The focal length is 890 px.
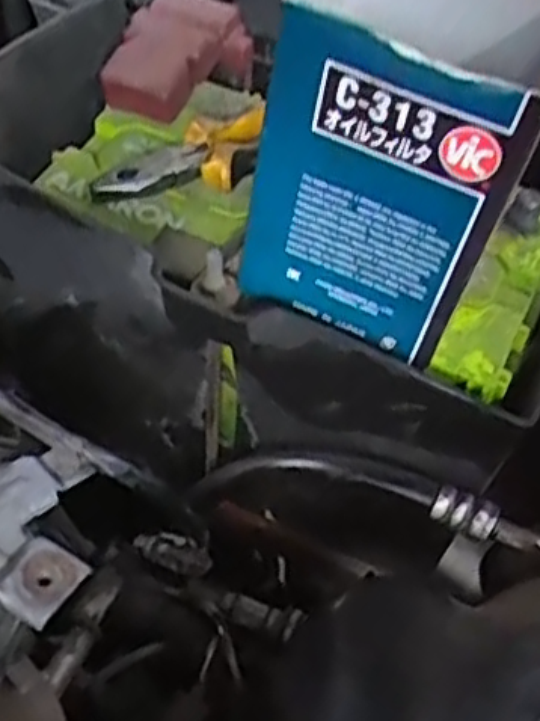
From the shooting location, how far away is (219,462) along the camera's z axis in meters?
0.589

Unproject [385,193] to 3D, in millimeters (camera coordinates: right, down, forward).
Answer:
(49, -70, 383)

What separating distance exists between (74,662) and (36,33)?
355 mm

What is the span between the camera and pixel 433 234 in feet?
1.272

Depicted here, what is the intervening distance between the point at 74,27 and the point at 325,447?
0.912ft

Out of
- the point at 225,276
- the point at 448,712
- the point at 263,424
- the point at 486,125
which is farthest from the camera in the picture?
the point at 263,424

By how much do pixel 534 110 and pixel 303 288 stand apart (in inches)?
5.81

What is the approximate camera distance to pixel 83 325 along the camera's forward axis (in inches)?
21.06

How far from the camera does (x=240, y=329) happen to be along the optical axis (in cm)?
44.0

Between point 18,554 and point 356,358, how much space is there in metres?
0.183

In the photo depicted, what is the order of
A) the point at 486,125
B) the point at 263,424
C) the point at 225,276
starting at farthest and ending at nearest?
the point at 263,424, the point at 225,276, the point at 486,125

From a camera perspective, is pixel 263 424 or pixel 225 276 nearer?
pixel 225 276

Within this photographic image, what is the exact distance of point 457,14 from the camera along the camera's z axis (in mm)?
447

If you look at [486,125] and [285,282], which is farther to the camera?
[285,282]

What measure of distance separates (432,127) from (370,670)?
9.95 inches

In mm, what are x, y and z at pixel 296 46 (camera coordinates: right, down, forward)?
(10, -119, 348)

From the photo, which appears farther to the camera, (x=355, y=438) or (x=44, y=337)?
(x=44, y=337)

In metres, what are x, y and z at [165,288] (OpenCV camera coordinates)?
(-0.051, -0.035, 0.440)

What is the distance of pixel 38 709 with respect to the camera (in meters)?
0.477

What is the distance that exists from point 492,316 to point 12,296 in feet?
0.922

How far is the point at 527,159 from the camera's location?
0.353 meters

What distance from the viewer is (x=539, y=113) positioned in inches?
13.05

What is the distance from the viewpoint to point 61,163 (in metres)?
0.536
